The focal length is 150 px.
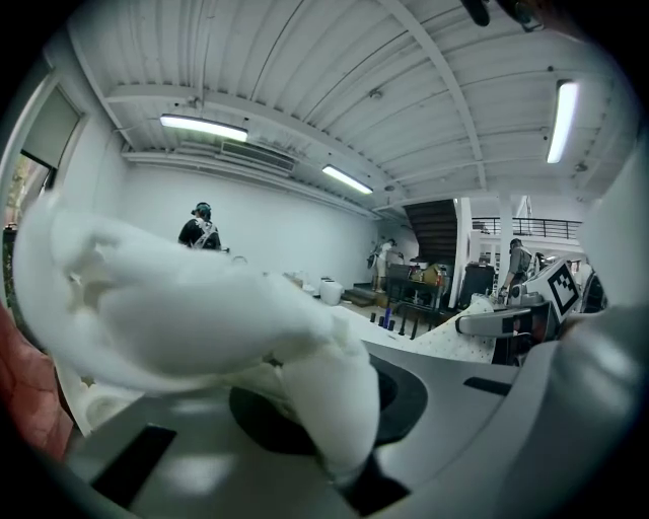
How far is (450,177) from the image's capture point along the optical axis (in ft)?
7.863

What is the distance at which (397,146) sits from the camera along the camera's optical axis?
1.926 m

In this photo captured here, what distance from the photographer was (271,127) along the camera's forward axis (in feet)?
5.818

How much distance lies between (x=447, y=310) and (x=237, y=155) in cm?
491.5

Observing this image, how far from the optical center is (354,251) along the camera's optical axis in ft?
15.329

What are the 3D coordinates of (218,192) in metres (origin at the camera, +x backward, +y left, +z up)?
(-2.500, 2.045, 1.338)

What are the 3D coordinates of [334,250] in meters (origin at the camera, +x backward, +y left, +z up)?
(-4.241, -0.291, 0.271)

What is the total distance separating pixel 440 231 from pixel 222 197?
5426 millimetres

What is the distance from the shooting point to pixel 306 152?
238.6 centimetres

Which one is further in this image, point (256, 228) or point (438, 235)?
point (438, 235)

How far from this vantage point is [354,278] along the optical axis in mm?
4773

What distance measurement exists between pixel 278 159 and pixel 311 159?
632 millimetres

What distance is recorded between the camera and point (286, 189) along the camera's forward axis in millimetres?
3216

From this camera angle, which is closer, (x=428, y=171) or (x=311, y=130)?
(x=311, y=130)

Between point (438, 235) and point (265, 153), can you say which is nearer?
point (265, 153)

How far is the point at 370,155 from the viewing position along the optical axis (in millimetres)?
2293

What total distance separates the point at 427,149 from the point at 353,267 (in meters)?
3.564
